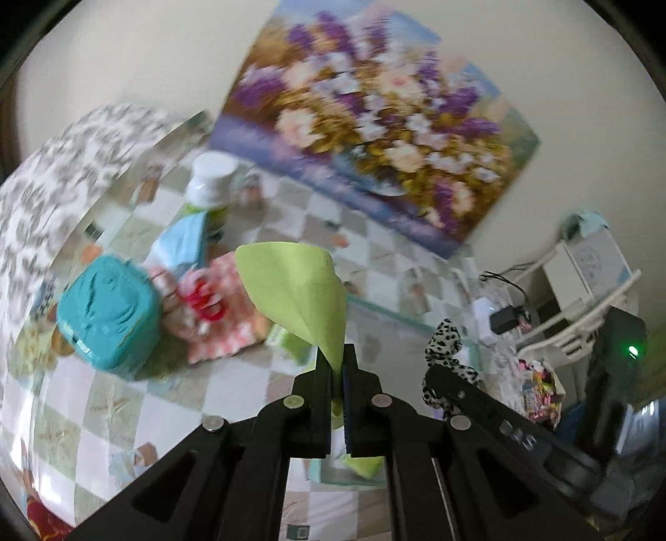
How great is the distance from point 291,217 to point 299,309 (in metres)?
0.32

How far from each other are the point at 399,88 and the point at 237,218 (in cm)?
35.9

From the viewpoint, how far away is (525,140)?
1.214 ft

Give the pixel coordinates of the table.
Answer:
(124,399)

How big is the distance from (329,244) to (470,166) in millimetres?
344

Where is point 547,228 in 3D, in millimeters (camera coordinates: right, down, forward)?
(661, -177, 558)

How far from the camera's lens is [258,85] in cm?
33.2

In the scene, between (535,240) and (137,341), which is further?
(535,240)

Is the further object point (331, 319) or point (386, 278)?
point (386, 278)

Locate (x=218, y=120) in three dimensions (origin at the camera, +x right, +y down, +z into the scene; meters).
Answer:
(-0.212, -0.308, 0.369)

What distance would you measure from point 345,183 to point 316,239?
0.490 ft

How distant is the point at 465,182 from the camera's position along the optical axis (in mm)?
459

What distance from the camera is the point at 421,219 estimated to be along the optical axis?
0.52 meters

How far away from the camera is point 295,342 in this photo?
0.854ft

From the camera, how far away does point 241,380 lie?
0.25 meters

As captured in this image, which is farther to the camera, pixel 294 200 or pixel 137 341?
pixel 294 200

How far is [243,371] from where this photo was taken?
0.25m

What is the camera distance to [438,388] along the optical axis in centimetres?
15.6
